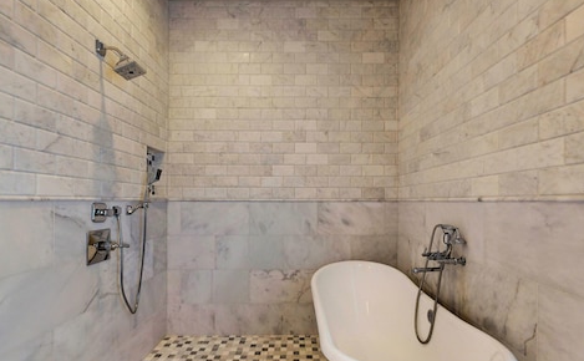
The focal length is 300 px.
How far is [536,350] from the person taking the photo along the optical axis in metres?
0.98

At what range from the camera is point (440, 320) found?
1440 mm

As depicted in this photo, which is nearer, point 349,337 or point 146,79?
point 349,337

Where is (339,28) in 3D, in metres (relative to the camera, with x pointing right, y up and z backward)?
(0.41, 1.29, -2.63)

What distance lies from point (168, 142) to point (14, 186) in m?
1.44

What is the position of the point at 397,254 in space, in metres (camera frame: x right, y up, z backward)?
(0.91, -0.64, -2.48)

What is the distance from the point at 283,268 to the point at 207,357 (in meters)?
0.87

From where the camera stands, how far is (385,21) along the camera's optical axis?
2618mm

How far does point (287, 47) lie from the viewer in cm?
263

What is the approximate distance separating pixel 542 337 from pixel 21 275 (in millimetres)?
1976

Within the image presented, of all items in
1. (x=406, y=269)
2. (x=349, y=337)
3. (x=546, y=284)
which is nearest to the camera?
(x=546, y=284)

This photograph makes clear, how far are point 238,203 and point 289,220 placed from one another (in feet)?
1.52

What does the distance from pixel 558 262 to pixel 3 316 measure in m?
1.99

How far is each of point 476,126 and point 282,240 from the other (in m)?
1.66

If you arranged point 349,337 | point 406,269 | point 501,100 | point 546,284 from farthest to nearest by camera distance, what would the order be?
point 406,269
point 349,337
point 501,100
point 546,284

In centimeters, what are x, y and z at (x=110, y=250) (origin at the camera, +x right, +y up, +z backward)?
(-104, -41, -171)

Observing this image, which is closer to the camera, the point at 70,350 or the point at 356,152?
the point at 70,350

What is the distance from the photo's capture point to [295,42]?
263 cm

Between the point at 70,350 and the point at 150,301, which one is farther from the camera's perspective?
the point at 150,301

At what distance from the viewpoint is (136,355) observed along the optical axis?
1992 millimetres

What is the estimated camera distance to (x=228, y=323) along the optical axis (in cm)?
246

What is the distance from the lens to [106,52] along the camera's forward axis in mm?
1803

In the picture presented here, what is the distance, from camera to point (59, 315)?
1.38 m
